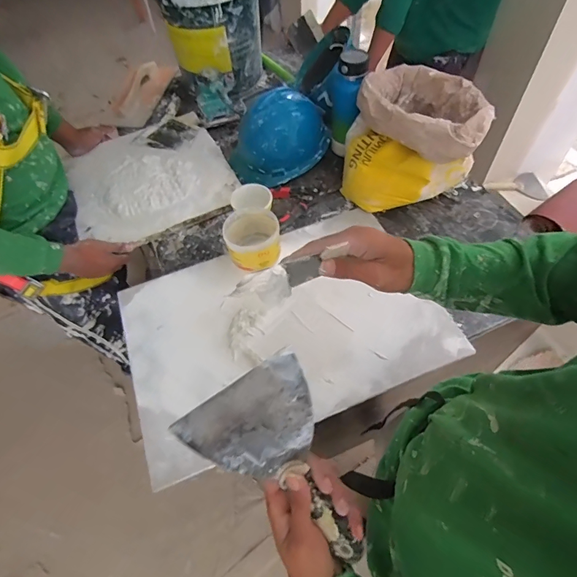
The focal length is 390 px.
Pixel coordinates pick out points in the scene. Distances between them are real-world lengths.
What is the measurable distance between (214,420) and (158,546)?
1.173 meters

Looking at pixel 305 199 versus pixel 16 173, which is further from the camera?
pixel 305 199

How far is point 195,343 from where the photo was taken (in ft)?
2.471

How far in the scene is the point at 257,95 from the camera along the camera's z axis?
1.202 metres

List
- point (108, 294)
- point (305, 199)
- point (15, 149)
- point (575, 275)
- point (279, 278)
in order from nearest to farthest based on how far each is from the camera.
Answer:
point (279, 278)
point (575, 275)
point (15, 149)
point (305, 199)
point (108, 294)

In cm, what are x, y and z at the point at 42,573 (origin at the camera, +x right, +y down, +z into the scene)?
(-77.7, 89.9, 120.7)

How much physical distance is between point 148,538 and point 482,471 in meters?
1.304

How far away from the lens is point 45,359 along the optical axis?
56.85 inches

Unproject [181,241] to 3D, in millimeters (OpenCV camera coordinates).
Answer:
(-253, -110, 908)

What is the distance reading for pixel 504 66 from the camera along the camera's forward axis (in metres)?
1.635

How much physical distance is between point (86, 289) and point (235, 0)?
0.845 metres

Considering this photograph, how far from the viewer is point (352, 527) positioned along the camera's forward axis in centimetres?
36.4

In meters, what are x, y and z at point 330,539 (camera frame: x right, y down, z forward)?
(0.040, 0.238, 0.366)

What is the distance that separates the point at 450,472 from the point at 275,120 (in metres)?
0.824

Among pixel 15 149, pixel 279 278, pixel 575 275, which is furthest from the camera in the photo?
pixel 15 149

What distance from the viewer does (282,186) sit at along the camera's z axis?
965mm

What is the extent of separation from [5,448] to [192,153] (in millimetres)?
1146

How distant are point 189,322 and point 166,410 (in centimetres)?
18.4

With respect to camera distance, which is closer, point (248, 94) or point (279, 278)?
point (279, 278)

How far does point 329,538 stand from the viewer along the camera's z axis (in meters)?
0.366

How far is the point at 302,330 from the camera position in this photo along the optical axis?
2.448 ft

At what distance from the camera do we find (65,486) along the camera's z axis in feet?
4.235

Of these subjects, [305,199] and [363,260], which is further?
[305,199]
